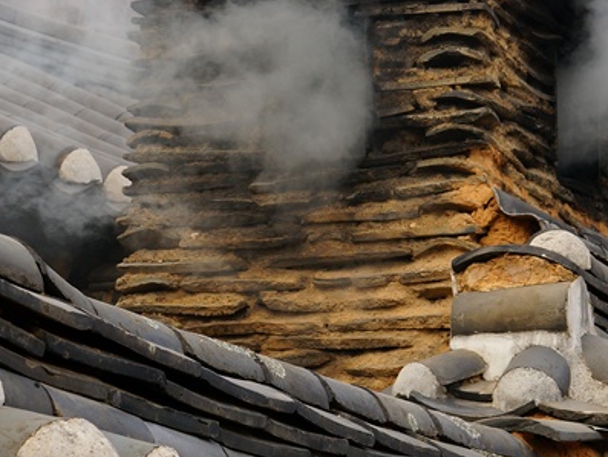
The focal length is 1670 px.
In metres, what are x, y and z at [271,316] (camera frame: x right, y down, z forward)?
(-0.13, 0.35, 6.73)

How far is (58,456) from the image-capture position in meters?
2.52

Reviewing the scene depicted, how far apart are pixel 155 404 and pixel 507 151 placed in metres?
3.55

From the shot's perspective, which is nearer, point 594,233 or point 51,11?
point 594,233

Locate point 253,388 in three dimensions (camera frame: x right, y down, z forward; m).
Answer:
(-0.11, 0.35, 3.70)

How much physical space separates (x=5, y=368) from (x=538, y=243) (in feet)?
9.88

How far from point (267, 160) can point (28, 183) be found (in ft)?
3.86

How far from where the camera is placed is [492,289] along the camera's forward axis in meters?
5.75

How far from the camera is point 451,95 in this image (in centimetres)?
656

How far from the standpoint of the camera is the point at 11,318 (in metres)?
2.97

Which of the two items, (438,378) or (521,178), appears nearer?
(438,378)

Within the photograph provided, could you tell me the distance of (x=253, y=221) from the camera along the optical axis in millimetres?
6957

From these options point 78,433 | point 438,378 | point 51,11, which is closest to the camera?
point 78,433

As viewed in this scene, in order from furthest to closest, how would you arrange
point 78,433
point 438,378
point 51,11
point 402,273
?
point 51,11, point 402,273, point 438,378, point 78,433

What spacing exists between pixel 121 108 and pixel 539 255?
478 cm

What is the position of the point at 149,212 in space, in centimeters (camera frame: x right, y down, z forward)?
(-65, -7, 718)

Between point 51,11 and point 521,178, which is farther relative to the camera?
point 51,11

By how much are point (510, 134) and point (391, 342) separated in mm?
1049

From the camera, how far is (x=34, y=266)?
308 cm

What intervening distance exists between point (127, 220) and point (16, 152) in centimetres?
60

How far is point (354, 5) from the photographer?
6.86 metres

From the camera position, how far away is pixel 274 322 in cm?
669

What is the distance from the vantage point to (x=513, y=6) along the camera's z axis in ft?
23.0
